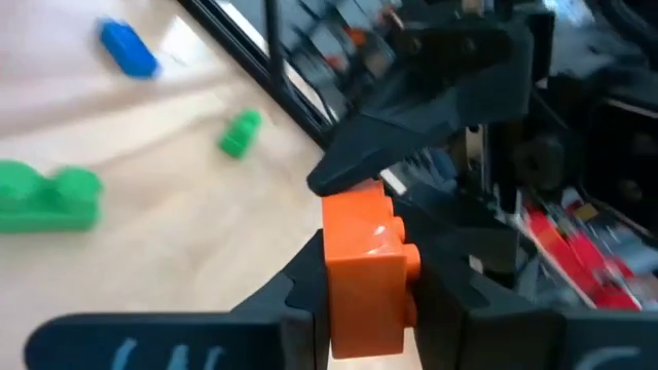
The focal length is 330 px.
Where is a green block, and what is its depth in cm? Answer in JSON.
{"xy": [236, 140], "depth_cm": 38.7}
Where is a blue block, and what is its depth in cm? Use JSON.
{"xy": [134, 57], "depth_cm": 35.0}
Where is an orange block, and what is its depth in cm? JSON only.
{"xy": [373, 262], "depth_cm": 8.0}
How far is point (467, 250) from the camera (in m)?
0.152
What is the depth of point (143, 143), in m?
0.311
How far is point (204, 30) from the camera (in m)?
0.550
